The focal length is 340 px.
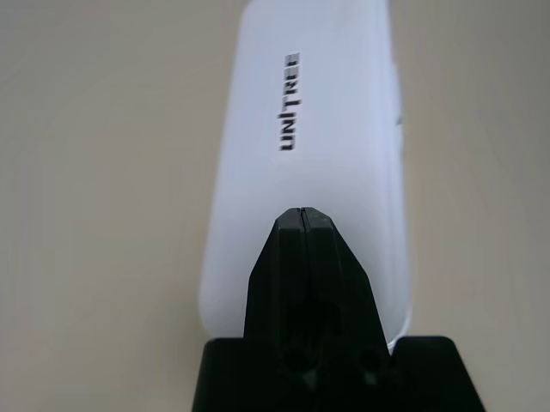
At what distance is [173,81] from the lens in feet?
0.70

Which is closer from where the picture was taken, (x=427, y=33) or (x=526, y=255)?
(x=526, y=255)

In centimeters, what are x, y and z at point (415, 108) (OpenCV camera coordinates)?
(7.0, -5.0, 16.9)

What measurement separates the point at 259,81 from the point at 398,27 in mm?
95

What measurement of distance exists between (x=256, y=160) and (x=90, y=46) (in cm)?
19.0

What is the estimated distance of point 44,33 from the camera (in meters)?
0.27

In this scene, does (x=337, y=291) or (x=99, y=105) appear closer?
(x=337, y=291)

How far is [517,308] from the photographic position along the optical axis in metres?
0.13

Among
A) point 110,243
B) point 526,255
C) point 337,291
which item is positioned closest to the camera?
point 337,291

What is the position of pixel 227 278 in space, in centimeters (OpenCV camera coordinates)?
(-1.9, 2.7, 13.0)

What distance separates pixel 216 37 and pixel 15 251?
175mm

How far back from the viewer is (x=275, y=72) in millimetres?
158

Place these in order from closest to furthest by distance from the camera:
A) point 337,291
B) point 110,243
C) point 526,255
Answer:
point 337,291, point 526,255, point 110,243

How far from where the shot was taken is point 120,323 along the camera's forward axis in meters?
0.15

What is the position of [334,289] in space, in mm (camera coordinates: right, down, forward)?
(12, 17, 72)

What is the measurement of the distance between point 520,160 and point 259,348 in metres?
0.15

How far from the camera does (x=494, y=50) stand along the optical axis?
0.576 ft

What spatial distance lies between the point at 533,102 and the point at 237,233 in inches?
5.97

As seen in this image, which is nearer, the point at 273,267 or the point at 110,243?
the point at 273,267

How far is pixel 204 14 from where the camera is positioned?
233mm

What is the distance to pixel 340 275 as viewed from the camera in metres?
0.08

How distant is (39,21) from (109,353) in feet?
0.91

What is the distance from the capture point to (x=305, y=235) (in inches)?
3.45
